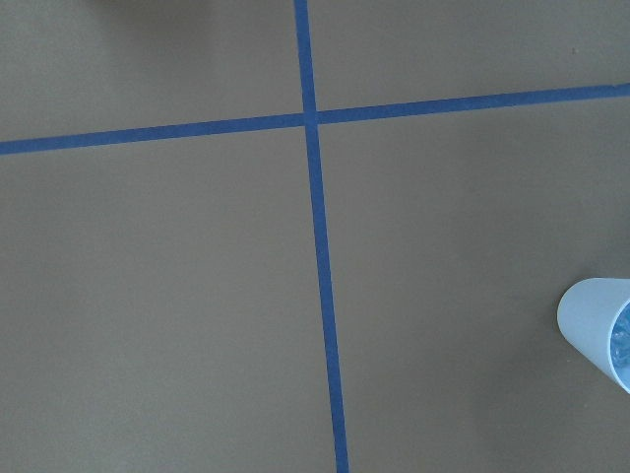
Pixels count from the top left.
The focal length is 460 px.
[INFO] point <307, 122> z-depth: 348 mm
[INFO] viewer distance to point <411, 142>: 348 mm
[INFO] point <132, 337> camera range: 362 mm
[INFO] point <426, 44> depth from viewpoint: 343 mm
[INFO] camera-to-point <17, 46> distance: 347 mm
